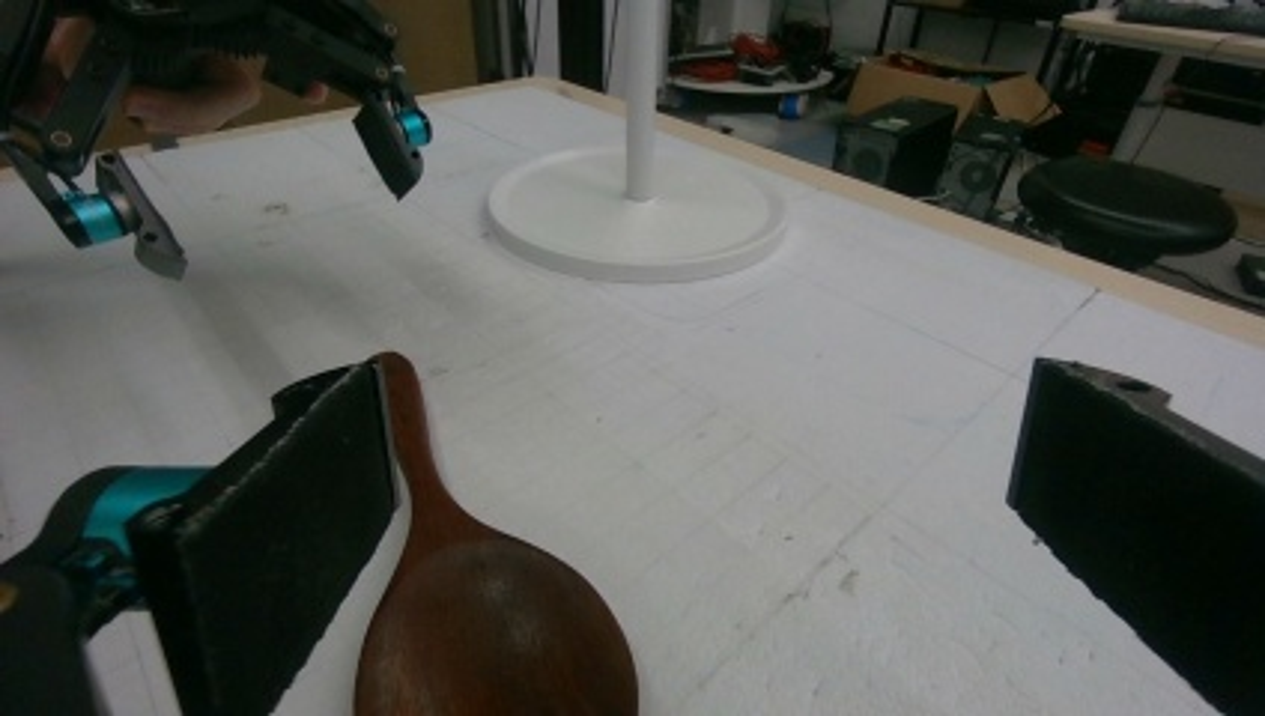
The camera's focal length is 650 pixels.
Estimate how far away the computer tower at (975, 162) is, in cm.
149.2
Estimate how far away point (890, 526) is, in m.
0.239
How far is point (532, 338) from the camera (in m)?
0.331
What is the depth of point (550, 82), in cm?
74.6
